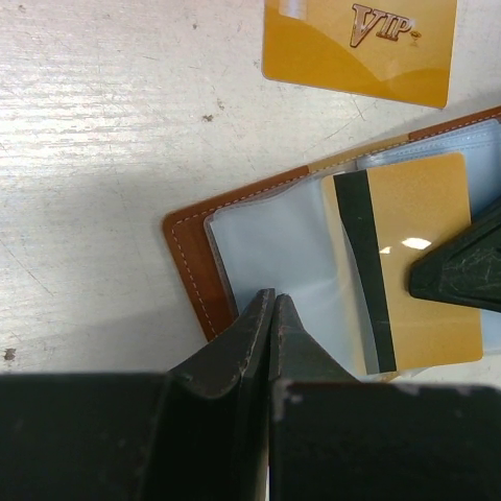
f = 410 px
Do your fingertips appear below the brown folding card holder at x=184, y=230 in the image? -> yes
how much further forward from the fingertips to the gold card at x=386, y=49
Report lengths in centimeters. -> 8.4 cm
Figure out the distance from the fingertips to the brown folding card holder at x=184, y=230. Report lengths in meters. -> 0.041 m
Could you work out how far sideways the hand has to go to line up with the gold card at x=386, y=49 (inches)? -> 1.7 in to the right
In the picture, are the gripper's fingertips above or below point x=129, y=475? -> above
